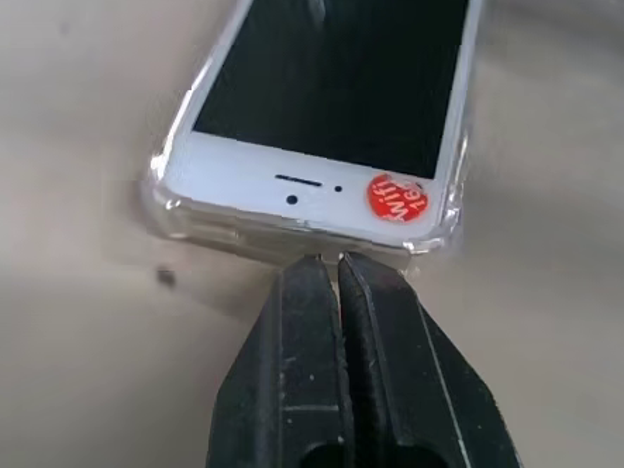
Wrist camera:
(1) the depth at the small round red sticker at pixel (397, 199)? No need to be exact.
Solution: around 0.11 meters
